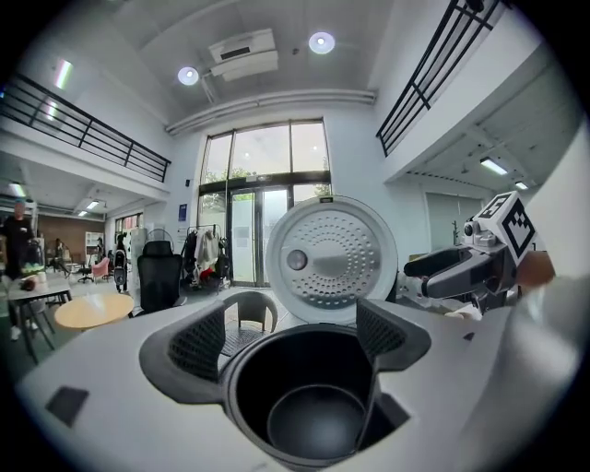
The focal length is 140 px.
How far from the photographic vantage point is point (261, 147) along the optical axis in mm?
3505

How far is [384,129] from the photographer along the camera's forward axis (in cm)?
261.1

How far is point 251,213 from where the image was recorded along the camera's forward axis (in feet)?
11.119

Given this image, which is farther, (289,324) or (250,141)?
(250,141)

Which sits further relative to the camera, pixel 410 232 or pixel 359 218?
pixel 410 232

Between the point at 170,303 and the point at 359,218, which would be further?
the point at 170,303

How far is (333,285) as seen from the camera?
26.9 cm

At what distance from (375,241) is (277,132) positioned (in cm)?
442.5

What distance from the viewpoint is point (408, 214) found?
9.236 feet

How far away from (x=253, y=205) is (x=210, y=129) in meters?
3.006

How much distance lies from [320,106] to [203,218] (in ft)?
14.999

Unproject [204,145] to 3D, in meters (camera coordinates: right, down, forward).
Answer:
(-2.806, -2.767, 3.514)

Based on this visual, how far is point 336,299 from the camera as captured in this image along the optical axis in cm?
25.9

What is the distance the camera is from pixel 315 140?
3.391m

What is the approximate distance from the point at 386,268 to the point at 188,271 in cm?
396.8

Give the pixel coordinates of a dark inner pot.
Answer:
(313, 411)

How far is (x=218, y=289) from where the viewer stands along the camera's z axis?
9.243 feet

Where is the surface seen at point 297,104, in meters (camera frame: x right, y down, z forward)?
(0.087, -3.574, 3.071)
